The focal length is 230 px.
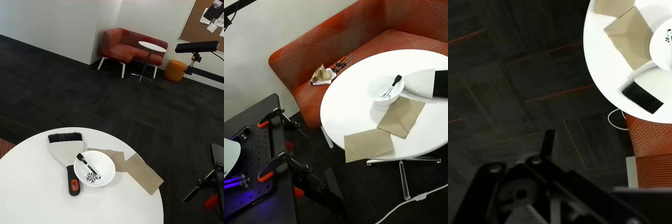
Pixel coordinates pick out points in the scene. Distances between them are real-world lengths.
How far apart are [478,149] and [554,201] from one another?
2.21 metres

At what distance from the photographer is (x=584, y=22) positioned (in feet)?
4.39

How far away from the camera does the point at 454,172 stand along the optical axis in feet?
7.91

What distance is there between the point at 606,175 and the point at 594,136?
485 millimetres

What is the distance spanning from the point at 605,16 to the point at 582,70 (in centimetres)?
87.6

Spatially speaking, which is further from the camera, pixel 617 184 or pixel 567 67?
pixel 617 184

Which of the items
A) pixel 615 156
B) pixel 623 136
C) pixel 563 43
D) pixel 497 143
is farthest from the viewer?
pixel 497 143

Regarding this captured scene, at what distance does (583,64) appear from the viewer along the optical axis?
4.877 ft

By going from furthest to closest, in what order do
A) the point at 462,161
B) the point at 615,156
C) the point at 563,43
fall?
the point at 462,161 → the point at 615,156 → the point at 563,43

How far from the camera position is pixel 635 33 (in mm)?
648

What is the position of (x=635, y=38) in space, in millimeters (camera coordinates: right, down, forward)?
(223, -215, 656)

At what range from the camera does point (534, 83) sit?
1636 mm

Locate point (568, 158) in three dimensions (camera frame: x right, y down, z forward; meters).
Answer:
(0.081, 0.416, 2.025)

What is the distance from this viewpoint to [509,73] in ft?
5.32

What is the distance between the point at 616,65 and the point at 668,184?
74.7 cm

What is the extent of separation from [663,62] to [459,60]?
1425mm

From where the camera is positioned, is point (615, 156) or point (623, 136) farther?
point (615, 156)

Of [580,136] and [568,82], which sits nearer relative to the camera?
[568,82]

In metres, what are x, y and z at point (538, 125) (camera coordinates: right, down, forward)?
(-0.175, 0.109, 1.857)

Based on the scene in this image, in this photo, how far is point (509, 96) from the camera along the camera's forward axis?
1.74 meters

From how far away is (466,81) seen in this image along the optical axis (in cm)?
172.7

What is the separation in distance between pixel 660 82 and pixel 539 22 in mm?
931

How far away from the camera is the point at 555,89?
1.64 meters
